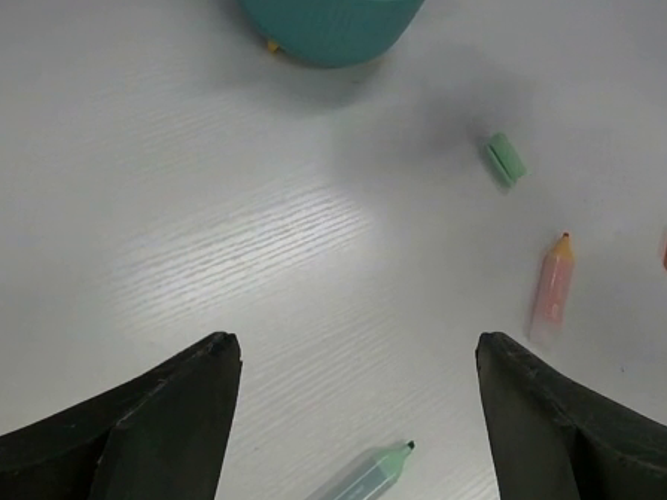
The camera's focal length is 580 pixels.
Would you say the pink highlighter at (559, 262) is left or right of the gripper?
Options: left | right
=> right
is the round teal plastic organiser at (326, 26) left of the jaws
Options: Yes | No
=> Yes
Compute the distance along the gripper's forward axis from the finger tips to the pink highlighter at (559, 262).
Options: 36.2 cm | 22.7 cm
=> 22.7 cm
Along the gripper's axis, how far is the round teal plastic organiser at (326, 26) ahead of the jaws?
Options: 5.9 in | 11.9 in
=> 11.9 in
